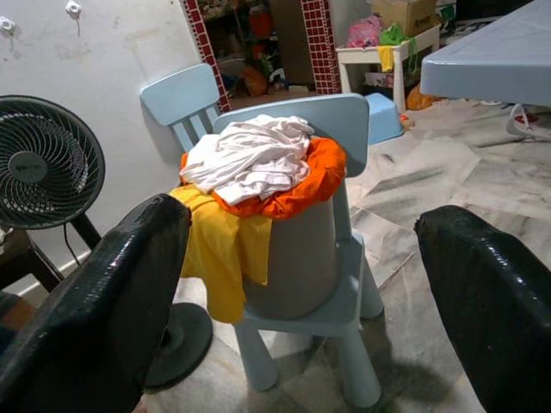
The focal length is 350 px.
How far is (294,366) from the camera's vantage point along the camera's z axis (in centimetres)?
93.4

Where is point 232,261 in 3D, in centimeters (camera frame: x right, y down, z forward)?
(-6.9, 9.3, 56.2)

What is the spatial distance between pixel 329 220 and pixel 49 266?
0.93 m

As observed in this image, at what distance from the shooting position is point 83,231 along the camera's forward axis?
871 mm

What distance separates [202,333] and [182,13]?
1.36 meters

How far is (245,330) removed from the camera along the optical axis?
0.82m

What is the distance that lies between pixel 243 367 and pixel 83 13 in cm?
139.4

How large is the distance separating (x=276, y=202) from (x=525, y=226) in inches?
40.21

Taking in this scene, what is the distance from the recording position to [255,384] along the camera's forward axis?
2.939 ft

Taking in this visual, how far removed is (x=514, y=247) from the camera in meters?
0.07

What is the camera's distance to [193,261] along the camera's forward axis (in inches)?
24.13

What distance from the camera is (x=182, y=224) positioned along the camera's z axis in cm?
9.5

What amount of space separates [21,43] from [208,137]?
989 millimetres

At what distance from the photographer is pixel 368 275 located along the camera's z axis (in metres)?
0.95

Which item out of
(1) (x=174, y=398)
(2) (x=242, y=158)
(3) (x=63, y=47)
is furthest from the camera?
(3) (x=63, y=47)

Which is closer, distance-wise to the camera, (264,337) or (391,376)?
(391,376)

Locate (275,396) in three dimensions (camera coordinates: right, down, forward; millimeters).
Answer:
(2, 485, 886)

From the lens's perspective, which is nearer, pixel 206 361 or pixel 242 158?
pixel 242 158

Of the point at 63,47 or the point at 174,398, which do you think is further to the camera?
the point at 63,47

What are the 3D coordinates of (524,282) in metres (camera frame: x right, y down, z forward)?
(0.045, 0.014, 0.063)

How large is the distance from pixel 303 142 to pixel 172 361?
2.507 ft

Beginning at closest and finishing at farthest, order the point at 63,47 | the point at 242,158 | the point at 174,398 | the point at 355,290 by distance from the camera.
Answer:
the point at 242,158
the point at 355,290
the point at 174,398
the point at 63,47

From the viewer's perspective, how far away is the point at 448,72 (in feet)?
1.36
